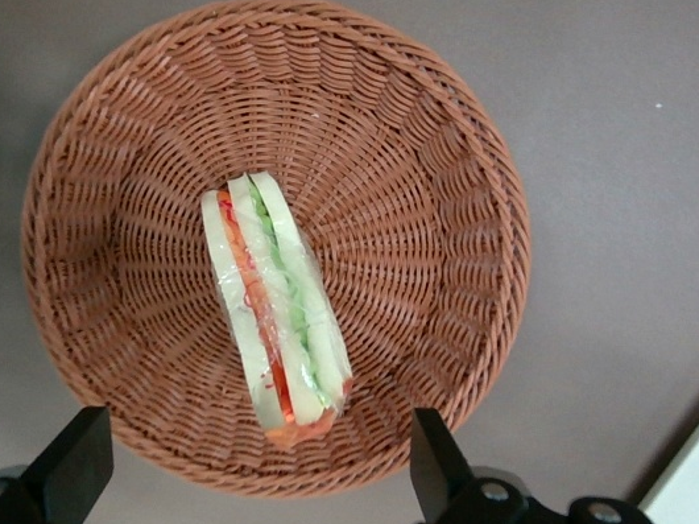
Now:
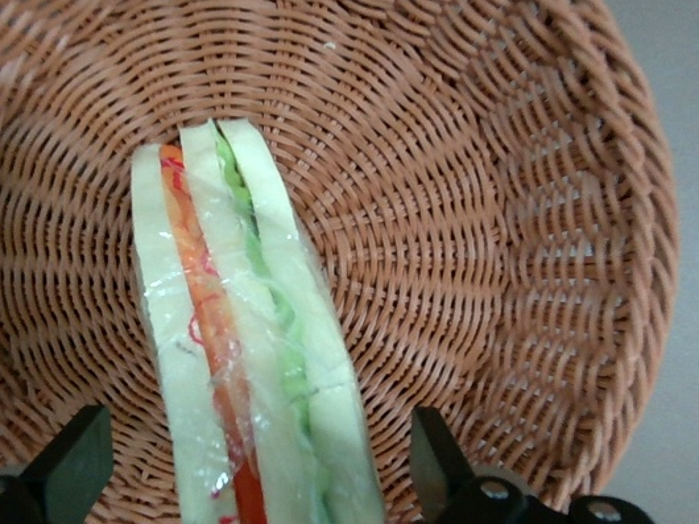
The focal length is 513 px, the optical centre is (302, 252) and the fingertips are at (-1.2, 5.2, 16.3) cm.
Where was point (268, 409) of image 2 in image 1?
[285, 336]
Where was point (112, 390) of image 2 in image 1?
[200, 339]
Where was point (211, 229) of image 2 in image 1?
[251, 243]
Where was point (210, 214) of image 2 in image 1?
[249, 234]
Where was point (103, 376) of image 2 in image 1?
[193, 331]
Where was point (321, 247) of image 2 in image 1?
[319, 243]
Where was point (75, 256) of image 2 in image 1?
[170, 259]
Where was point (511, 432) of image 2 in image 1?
[447, 349]
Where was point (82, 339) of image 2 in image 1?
[179, 310]
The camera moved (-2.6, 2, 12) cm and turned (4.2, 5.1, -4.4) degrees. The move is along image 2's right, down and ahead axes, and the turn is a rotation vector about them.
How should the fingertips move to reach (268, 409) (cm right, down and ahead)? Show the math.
In image 1: (285, 336)
Lens distortion: small
Without the rotation = (285, 336) rotated by (-4.2, -5.1, 4.4) degrees = (230, 373)
Parallax in x = 230 - 268 = -38 px
Pixels from centre = 230 - 302 = -72 px
Depth = (focal length * move right - pixels from centre * move ahead) / parallax = (513 * (-2.6) - (-72) * 12) / (-38) = (-1333.8 - (-864)) / (-38) = -469.8 / (-38) = 12.4 cm
Right of the camera = (x - centre x) * depth / focal length = (268 - 302) * 12.4 / 513 = -0.8 cm
Down from the camera = (y - centre y) * depth / focal length = (409 - 252) * 12.4 / 513 = 3.8 cm
From the fingertips = (right, down, depth) - fingertips = (-0.8, 3.8, 12.4) - (-1.2, 5.2, 16.3) = (0.4, -1.4, -3.9) cm
If I closed now, would that point be between the fingertips? no
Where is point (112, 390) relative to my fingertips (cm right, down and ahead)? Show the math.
In image 1: (200, 339)
Lens distortion: small
Without the rotation = (200, 339) rotated by (-4.2, -5.1, 4.4) degrees = (141, 370)
Parallax in x = 141 - 112 = 29 px
Pixels from centre = 141 - 302 = -161 px
Depth = (focal length * move right - pixels from centre * move ahead) / parallax = (513 * (-2.6) - (-161) * 12) / 29 = (-1333.8 - (-1932)) / 29 = 598.2 / 29 = 20.6 cm
Right of the camera = (x - centre x) * depth / focal length = (112 - 302) * 20.6 / 513 = -7.6 cm
Down from the camera = (y - centre y) * depth / focal length = (390 - 252) * 20.6 / 513 = 5.5 cm
From the fingertips = (right, down, depth) - fingertips = (-7.6, 5.5, 20.6) - (-1.2, 5.2, 16.3) = (-6.4, 0.3, 4.3) cm
If I closed now, would that point be between the fingertips? no
